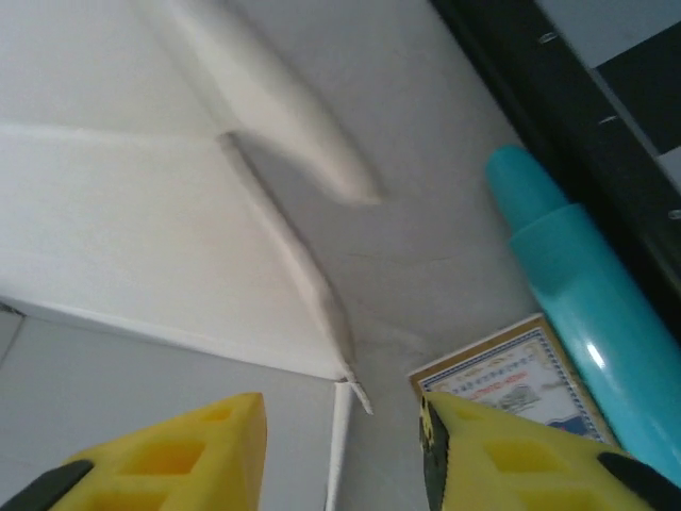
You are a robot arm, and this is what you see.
**Question:** Say whether the teal tube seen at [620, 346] is less than 25 centimetres from the pincer tips.
**Answer:** yes

